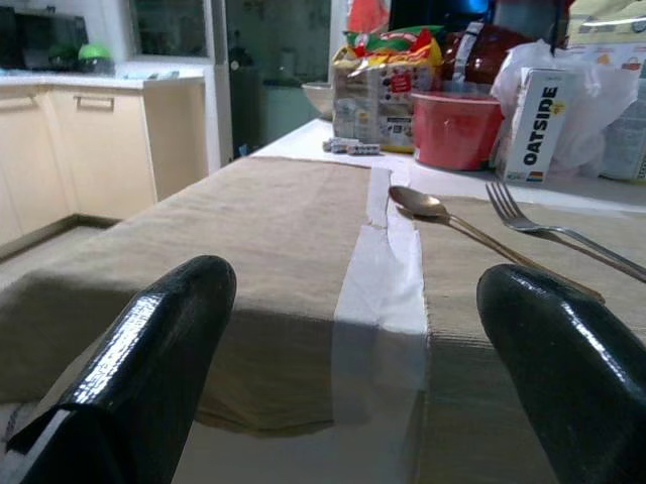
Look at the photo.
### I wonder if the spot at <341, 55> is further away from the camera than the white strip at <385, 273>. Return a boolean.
true

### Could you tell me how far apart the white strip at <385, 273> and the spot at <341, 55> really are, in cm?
about 44.5 cm

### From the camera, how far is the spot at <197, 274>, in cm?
about 8.5 cm

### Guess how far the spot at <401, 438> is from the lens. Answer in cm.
about 22.9 cm

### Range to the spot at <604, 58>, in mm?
about 455 mm

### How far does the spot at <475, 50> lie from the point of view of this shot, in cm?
about 54.0 cm

